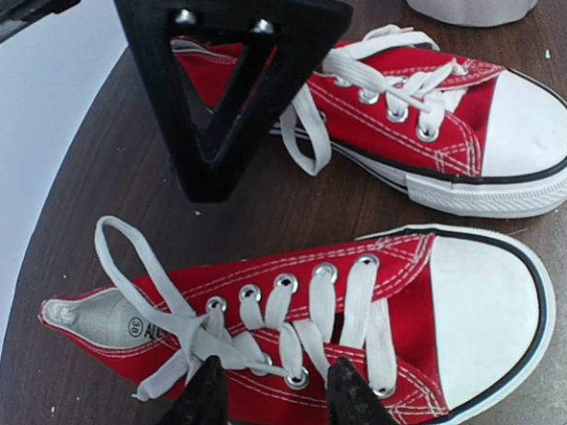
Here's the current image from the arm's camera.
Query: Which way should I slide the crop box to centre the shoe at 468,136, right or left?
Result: right
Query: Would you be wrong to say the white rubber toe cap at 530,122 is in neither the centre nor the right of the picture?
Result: yes
